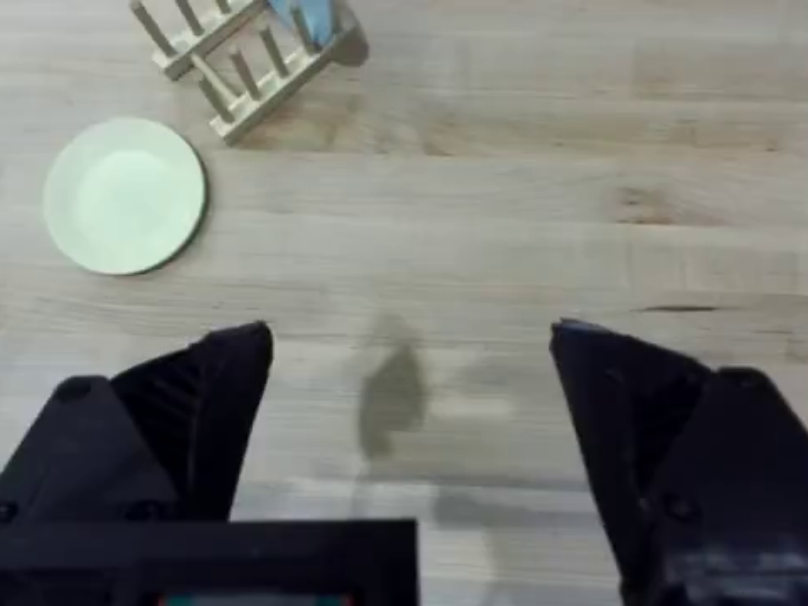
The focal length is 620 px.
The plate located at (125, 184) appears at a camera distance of 44.0 cm.
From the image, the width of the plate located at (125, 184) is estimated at 11.7 cm.
